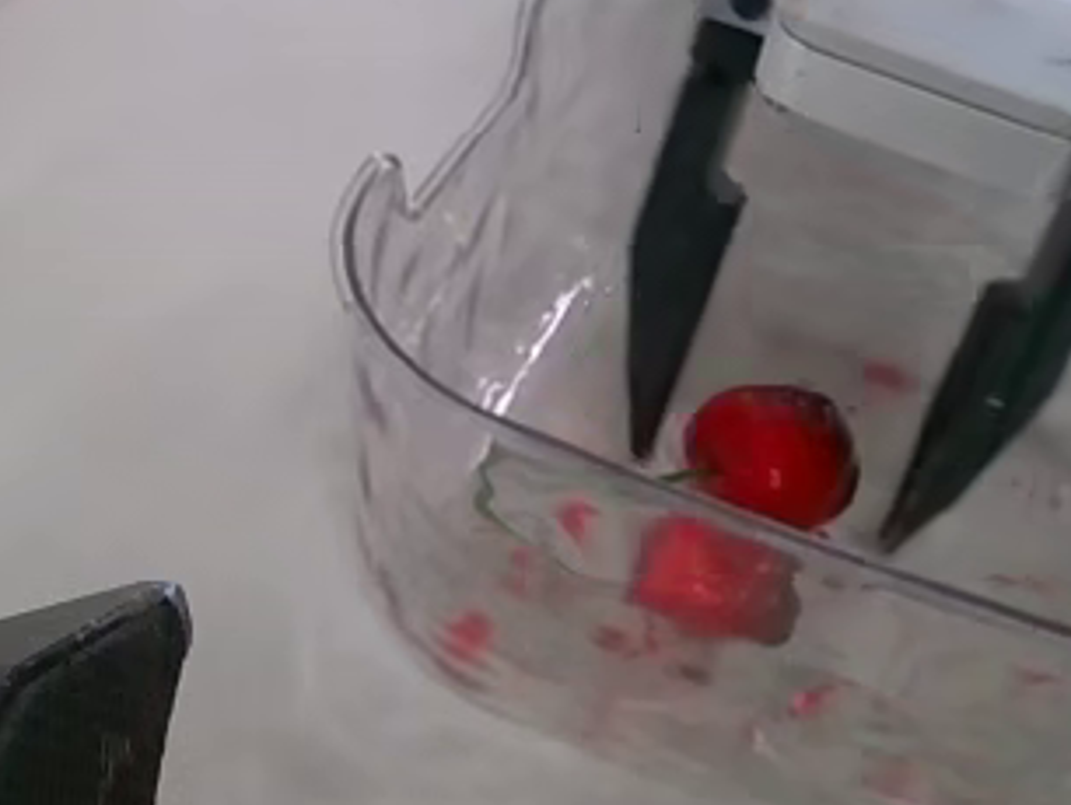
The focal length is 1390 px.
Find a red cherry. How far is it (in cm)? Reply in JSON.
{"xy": [764, 446], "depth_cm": 24.9}
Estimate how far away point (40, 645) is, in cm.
8.0
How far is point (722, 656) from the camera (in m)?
0.22
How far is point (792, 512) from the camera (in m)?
0.25
